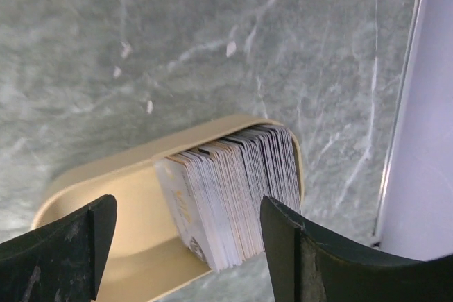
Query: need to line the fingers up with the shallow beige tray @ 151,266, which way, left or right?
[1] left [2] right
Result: 1
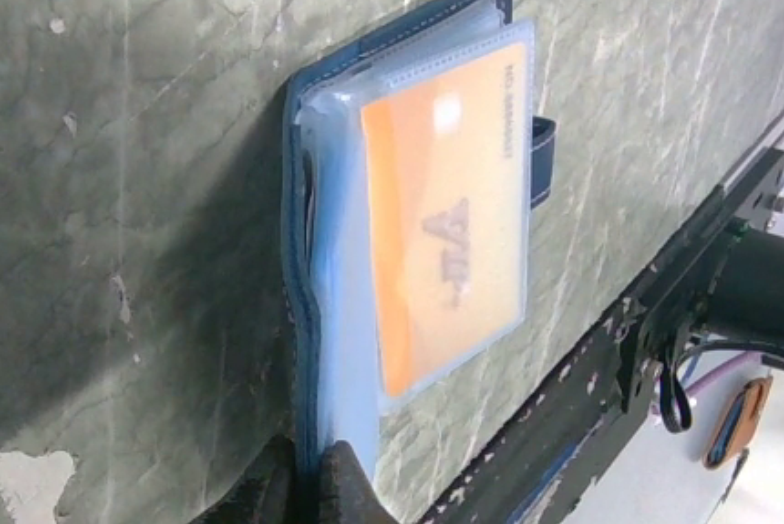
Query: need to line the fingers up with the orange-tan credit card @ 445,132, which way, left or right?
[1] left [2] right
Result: 2
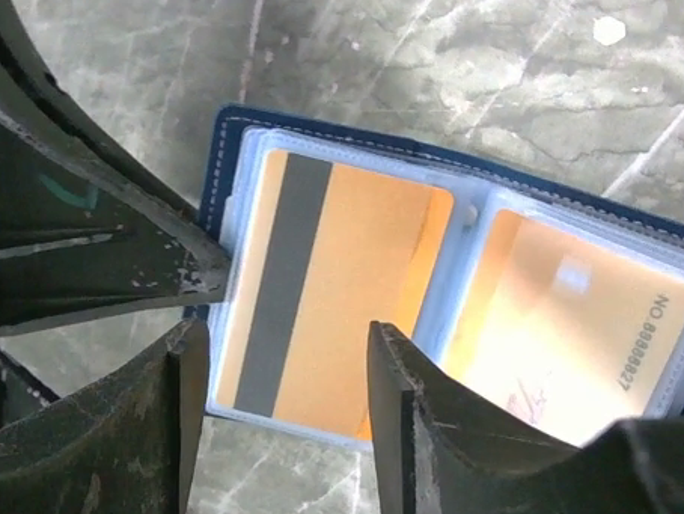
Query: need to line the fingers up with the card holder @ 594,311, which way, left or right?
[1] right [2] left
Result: 1
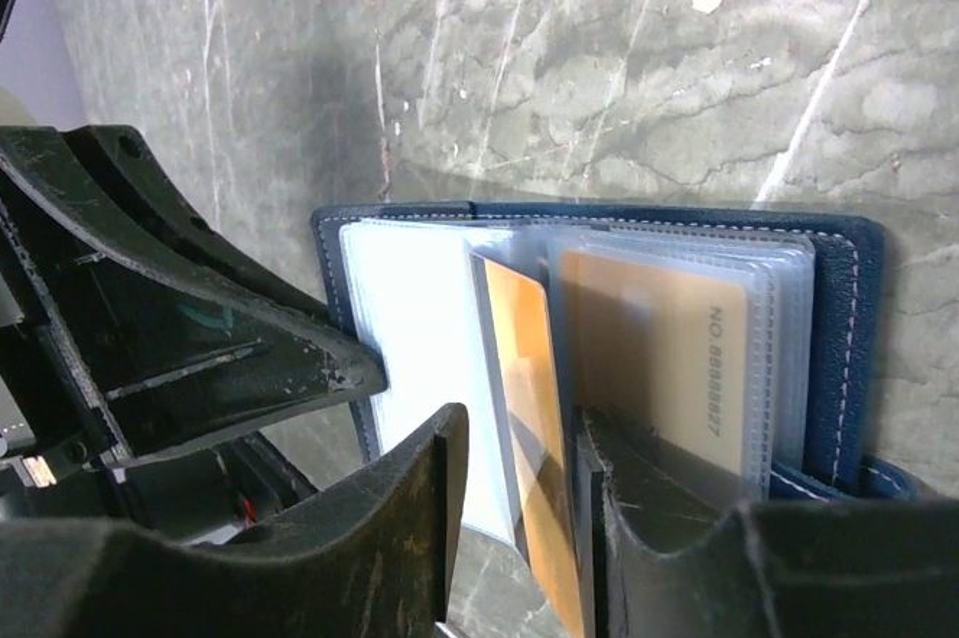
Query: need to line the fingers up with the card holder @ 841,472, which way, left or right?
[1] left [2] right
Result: 2
